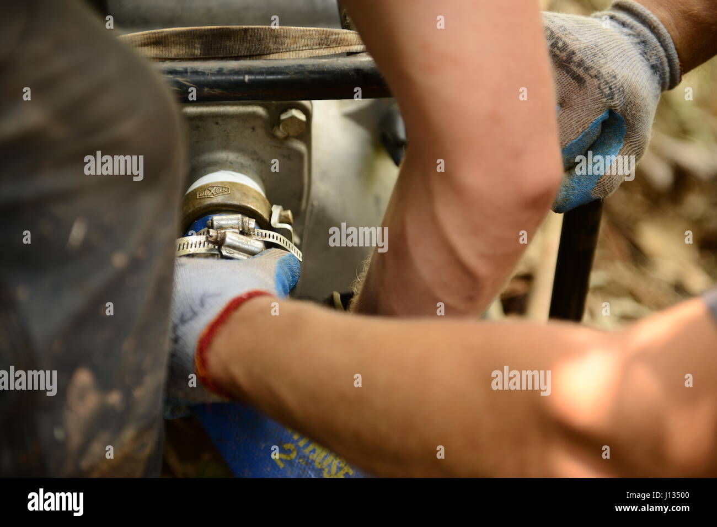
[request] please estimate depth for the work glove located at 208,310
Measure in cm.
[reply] approximately 66.9 cm
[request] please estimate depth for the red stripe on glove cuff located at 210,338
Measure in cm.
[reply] approximately 64.0 cm
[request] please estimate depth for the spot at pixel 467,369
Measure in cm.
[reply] approximately 54.3 cm
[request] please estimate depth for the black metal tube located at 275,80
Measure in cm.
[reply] approximately 79.6 cm
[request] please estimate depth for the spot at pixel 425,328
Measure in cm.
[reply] approximately 56.3 cm
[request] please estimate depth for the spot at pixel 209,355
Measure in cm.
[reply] approximately 63.3 cm
